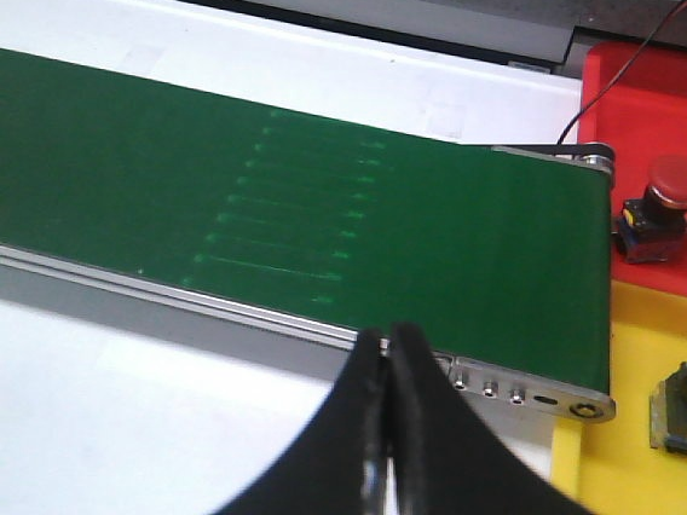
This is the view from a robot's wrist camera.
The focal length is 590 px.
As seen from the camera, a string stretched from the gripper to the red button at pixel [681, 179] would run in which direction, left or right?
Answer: right
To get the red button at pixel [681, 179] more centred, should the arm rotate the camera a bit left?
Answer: no
